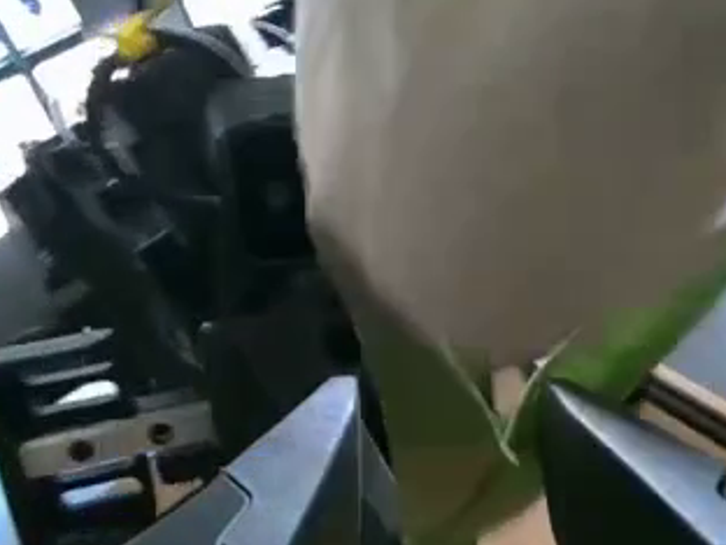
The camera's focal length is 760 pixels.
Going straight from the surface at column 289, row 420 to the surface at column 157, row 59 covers 21 centimeters.
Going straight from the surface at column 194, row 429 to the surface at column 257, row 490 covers 14 centimeters.
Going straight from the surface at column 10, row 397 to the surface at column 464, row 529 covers 12 centimeters.
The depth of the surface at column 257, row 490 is 7 centimeters.
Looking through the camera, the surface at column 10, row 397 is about 19 centimeters away.
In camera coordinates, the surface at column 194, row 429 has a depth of 20 centimeters.
